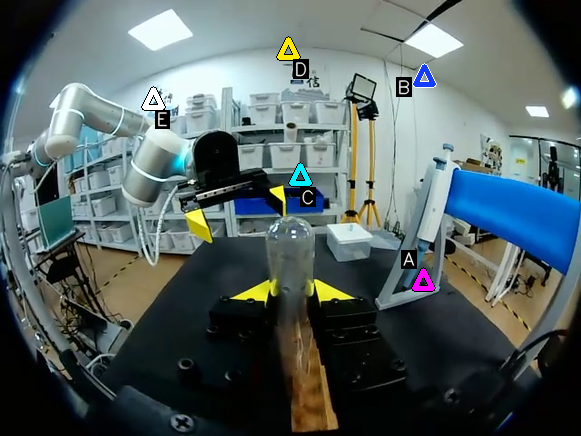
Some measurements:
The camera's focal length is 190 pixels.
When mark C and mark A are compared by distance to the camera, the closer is mark A.
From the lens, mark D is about 1.81 meters away.
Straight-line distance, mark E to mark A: 3.33 meters.
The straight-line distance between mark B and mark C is 2.68 meters.
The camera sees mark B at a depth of 1.93 meters.
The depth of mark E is 1.83 meters.
